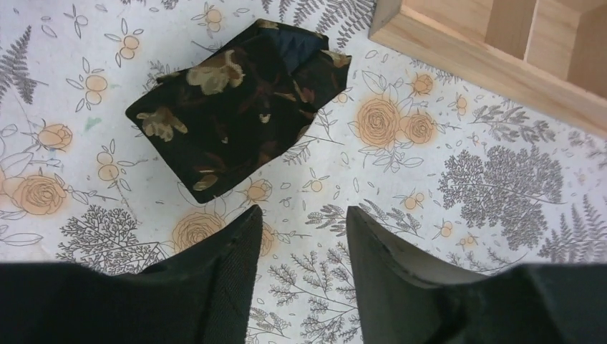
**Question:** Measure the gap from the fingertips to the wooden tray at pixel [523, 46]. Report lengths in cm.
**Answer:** ~23.2 cm.

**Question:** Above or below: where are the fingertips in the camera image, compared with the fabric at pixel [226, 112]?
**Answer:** Below.

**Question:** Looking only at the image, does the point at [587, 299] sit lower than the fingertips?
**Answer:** Yes.

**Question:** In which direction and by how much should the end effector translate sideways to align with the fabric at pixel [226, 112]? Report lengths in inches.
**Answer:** 1.7 in to the left.

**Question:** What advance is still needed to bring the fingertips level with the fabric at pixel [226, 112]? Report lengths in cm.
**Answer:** ~5.4 cm.

